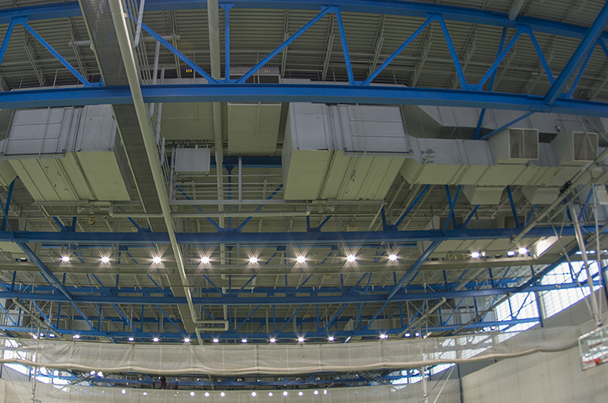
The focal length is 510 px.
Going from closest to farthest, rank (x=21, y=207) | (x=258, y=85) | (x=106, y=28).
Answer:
(x=106, y=28), (x=258, y=85), (x=21, y=207)

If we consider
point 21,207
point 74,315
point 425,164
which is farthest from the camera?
point 74,315

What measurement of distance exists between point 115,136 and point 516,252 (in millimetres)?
18983

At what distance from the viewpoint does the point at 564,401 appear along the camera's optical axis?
3563 cm

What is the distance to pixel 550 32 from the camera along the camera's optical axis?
1734 cm

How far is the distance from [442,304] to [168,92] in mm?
32936

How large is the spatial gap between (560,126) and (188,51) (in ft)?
43.0

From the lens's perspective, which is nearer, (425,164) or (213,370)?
(425,164)

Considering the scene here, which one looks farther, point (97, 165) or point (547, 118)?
point (547, 118)

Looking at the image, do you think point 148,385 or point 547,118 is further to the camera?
point 148,385

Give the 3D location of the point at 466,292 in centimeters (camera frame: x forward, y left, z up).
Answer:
(3013, -866, -508)

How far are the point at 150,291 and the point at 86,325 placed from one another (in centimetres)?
1296

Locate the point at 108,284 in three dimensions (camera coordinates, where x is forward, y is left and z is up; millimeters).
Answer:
(32554, 13187, -5560)

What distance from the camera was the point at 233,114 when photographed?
1682cm

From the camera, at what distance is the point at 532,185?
67.4ft

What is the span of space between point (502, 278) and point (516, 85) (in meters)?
19.2

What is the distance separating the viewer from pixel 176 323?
37.8 m

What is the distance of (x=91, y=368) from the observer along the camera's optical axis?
77.0ft

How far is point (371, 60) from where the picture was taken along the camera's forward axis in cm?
1882

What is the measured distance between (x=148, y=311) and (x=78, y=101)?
97.6 ft

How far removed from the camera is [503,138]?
58.1 feet

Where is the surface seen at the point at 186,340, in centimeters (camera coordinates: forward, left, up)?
(3765, 902, -1053)

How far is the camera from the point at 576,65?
50.4 ft
